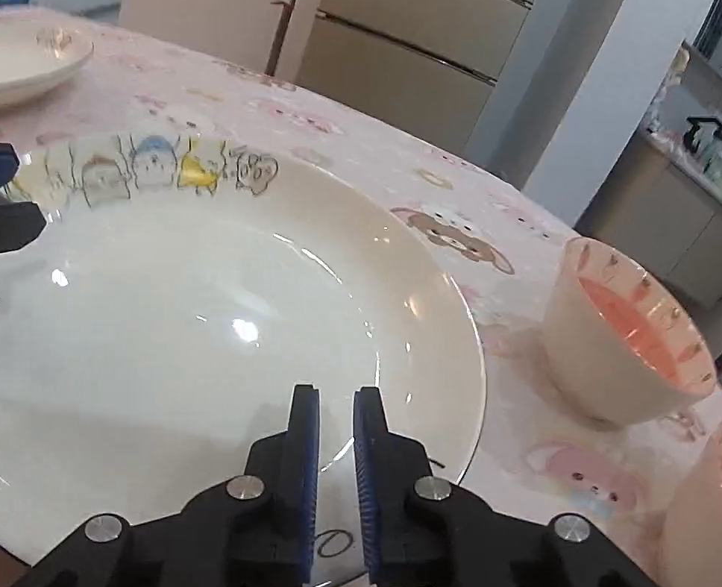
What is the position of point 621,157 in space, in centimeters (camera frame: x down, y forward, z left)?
(-46.0, 135.2, -91.0)

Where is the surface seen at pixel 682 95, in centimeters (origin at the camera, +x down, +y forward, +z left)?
(-80.1, 143.2, -136.3)

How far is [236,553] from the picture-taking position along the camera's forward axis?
0.212ft

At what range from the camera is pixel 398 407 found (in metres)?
0.165

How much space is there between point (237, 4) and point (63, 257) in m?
1.719

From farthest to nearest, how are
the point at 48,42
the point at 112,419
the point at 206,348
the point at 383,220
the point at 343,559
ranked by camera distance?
the point at 48,42
the point at 383,220
the point at 206,348
the point at 112,419
the point at 343,559

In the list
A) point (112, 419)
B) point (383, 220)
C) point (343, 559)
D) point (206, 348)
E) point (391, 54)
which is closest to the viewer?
point (343, 559)

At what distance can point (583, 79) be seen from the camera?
1139mm

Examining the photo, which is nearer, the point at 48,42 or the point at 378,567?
the point at 378,567

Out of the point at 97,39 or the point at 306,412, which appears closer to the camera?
the point at 306,412

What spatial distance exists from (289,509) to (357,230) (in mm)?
154

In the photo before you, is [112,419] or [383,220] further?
[383,220]

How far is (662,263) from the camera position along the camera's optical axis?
1464 mm

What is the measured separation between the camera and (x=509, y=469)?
0.606 feet

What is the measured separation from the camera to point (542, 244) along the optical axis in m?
0.384

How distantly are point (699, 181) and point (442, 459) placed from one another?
1.635 meters

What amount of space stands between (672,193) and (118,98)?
5.244ft

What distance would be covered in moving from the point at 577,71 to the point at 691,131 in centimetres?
78.0

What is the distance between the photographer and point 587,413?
229mm

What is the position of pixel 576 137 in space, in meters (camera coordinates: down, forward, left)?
(-0.471, 1.245, -0.670)

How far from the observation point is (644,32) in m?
0.995

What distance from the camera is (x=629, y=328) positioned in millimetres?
272

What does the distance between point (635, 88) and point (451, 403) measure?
140.8cm
